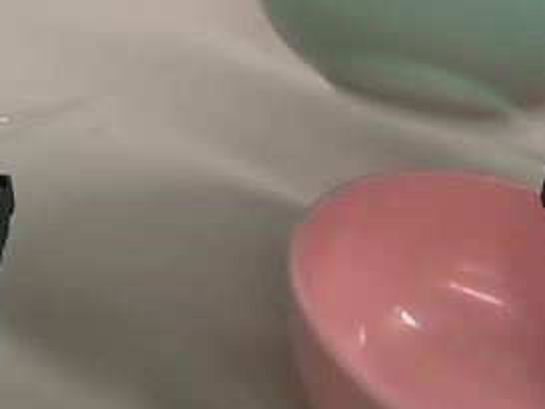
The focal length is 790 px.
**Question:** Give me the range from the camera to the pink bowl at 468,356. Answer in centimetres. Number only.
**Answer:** 27

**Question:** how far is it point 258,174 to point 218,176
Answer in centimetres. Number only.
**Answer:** 2

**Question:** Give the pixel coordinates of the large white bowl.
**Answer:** Not in this picture

